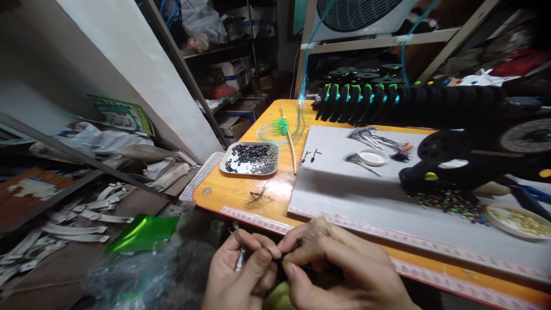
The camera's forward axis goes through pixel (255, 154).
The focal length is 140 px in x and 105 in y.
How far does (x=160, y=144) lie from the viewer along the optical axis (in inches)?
33.63

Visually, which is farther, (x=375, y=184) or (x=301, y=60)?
(x=301, y=60)

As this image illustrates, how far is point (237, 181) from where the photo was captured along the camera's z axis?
30.0 centimetres

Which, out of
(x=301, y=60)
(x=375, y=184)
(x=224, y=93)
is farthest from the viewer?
(x=224, y=93)

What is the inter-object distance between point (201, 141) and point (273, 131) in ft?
2.072

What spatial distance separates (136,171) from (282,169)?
0.842 metres

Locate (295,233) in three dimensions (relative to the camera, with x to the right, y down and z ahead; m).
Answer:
(0.043, 0.113, 0.147)

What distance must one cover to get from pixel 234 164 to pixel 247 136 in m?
0.144

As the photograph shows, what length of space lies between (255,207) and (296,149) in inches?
8.24

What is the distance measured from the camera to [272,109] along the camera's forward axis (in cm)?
57.2

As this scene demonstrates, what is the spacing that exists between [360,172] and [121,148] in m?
0.908

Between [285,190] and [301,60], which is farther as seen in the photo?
[301,60]

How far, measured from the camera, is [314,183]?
26.3cm

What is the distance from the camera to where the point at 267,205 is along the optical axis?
0.251 meters

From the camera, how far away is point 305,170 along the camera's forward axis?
28.9cm

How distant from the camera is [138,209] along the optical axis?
67.0cm

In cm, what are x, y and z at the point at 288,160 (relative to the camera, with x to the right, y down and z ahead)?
(8.2, 2.1, 34.1)

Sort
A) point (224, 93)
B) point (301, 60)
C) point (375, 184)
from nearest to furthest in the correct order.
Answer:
point (375, 184), point (301, 60), point (224, 93)

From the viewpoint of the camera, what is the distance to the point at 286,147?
1.250 ft

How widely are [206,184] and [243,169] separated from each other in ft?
0.301

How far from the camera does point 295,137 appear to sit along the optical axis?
16.11 inches

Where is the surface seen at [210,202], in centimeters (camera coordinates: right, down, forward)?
(-8.9, 12.6, 26.9)
